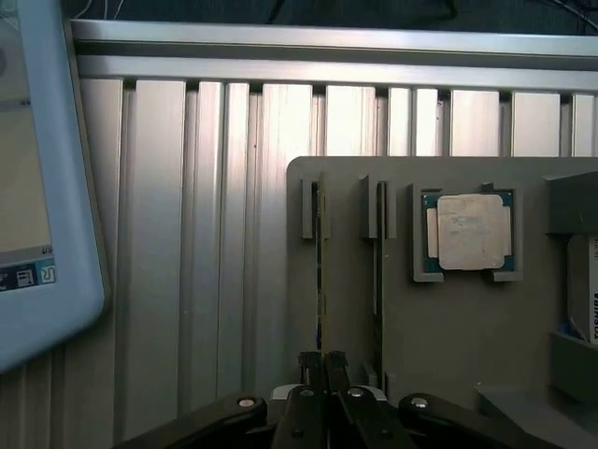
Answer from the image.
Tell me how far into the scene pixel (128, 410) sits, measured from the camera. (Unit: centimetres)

approximately 22.7 centimetres

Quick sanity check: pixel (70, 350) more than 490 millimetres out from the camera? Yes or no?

no

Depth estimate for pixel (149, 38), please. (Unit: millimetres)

approximately 230 millimetres

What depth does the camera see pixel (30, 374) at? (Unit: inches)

approximately 9.0 inches

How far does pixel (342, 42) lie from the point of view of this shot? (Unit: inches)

approximately 9.2 inches

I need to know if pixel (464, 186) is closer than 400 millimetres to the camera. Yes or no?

yes

